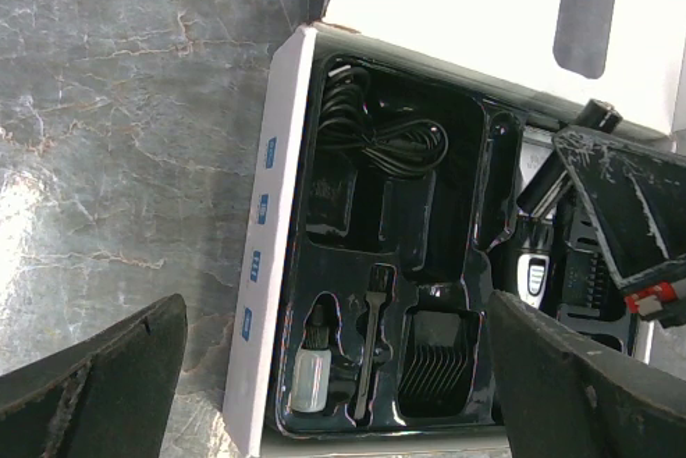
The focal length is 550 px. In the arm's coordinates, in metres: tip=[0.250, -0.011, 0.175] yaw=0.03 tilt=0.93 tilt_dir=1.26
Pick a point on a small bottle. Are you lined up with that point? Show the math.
Small bottle: at (313, 354)
Where the gripper would land if it went straight down: (215, 266)
Error right in the image: about 0.039 m
Error up in the image: about -0.042 m
Image right, in the arm's axes = (cos(yaw), sin(yaw)) = (cos(0.03), sin(0.03)) = (1.000, 0.030)
Image up, in the arm's axes = (-sin(yaw), cos(yaw)) = (-0.030, 1.000)
Move = error right * image right + error up * image up = 0.039 * (1.000, 0.030) + (-0.042) * (-0.030, 1.000) = (0.040, -0.041) m
New position = tip + move = (0.250, -0.011) + (0.040, -0.041) = (0.290, -0.052) m
Length of the move = sqrt(0.040^2 + (-0.041)^2) = 0.057 m
Lined up (within 0.02 m)? 0.057 >= 0.02, so no
